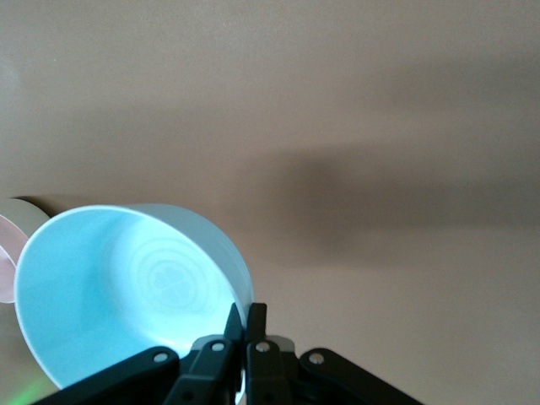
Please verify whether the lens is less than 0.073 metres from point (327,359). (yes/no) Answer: No
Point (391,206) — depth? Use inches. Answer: Approximately 11.6 inches
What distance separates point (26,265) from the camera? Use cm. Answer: Approximately 15.2 centimetres
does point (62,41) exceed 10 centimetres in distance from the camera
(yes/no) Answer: Yes
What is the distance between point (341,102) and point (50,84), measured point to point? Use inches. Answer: Approximately 11.2 inches
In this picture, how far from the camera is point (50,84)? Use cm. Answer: Approximately 32.1 centimetres
